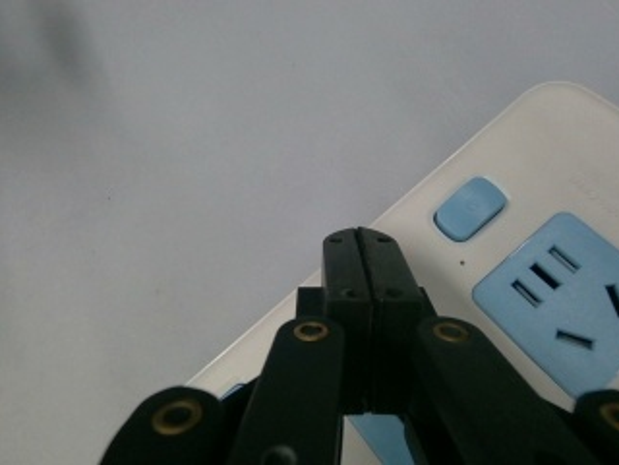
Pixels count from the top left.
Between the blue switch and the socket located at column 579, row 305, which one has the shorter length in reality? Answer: the blue switch
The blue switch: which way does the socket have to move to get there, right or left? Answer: left
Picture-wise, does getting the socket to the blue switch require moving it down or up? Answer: up
